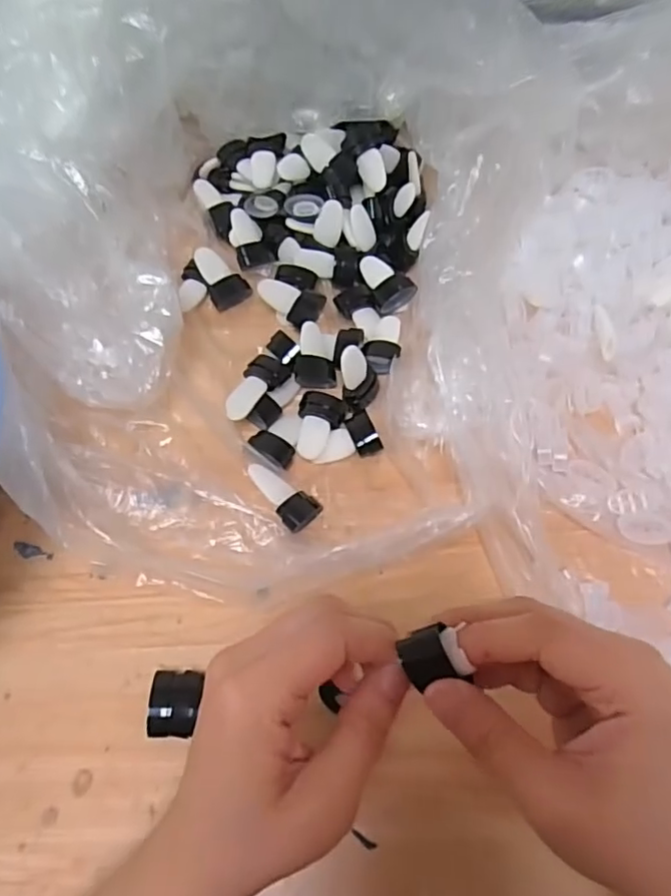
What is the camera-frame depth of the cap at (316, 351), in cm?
43.8
